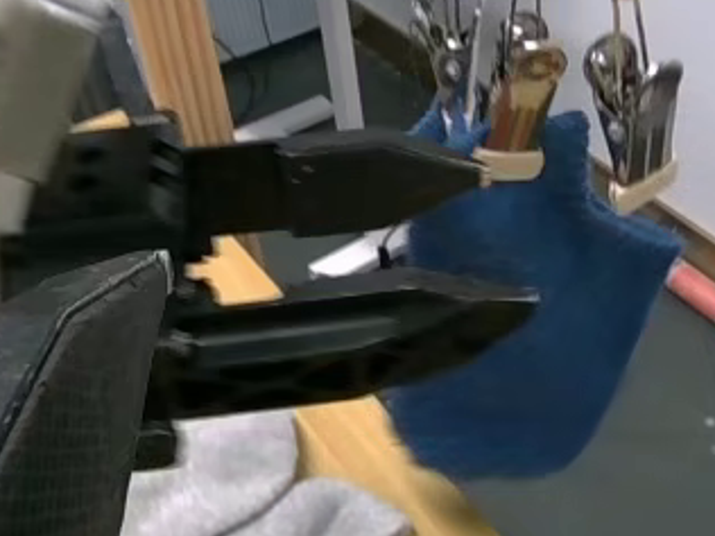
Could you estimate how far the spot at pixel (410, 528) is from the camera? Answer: 14.3 inches.
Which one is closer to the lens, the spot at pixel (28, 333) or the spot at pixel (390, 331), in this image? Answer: The spot at pixel (28, 333).
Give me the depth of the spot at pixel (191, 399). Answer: 7.0 inches.
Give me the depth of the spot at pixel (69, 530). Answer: 3.1 inches.
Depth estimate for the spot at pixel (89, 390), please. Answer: 3.3 inches.
